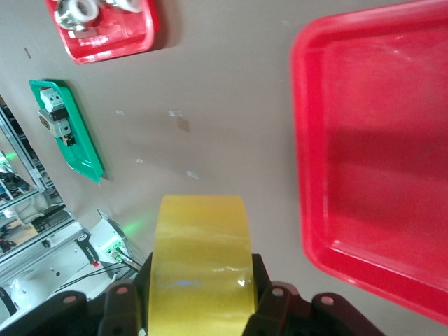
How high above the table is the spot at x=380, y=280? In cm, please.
Approximately 1.9 cm.
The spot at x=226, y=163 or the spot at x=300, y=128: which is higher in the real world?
The spot at x=300, y=128.
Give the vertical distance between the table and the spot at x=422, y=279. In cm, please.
Approximately 0.0 cm.
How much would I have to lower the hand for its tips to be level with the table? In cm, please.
Approximately 23.0 cm.
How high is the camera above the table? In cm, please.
Approximately 29.6 cm.
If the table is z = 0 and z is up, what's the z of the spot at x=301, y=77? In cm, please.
Approximately 3.1 cm.
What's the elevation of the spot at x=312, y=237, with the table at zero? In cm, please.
Approximately 2.5 cm.
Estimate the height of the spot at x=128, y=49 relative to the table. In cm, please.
Approximately 2.6 cm.
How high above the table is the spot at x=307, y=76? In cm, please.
Approximately 2.5 cm.
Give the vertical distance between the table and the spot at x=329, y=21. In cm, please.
Approximately 3.0 cm.
